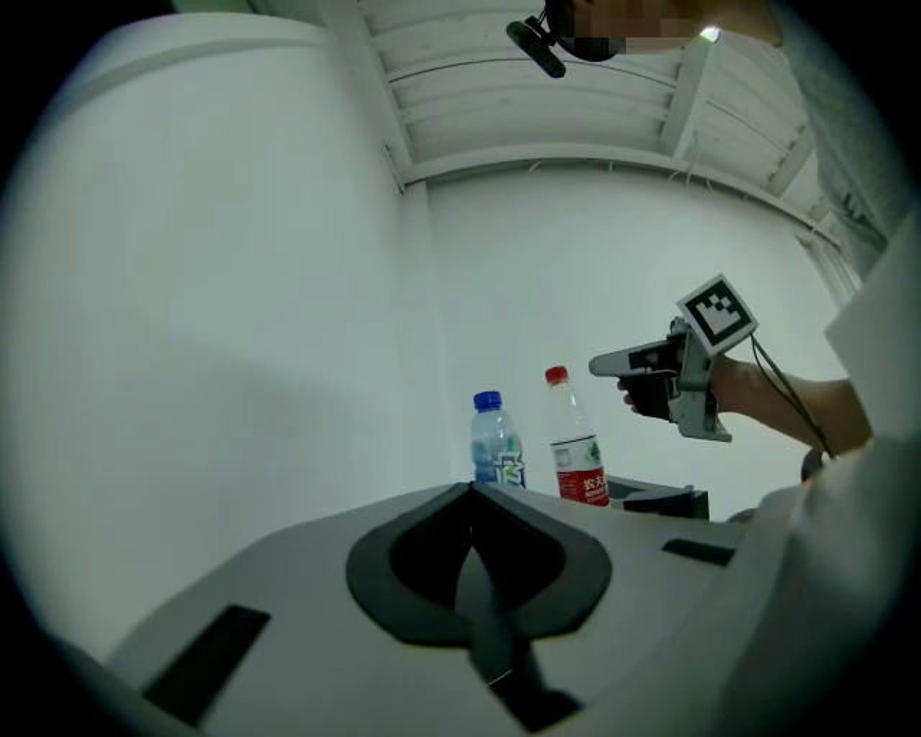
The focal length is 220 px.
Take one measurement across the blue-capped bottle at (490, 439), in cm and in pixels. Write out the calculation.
Real size ≈ 6.1 cm
Edge pixels: (471, 442), (518, 437)
Apparent size = √((518 - 471)² + (442 - 437)²) = 47 px
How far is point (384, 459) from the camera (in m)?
0.529
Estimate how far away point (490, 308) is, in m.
0.816
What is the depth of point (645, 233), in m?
0.839
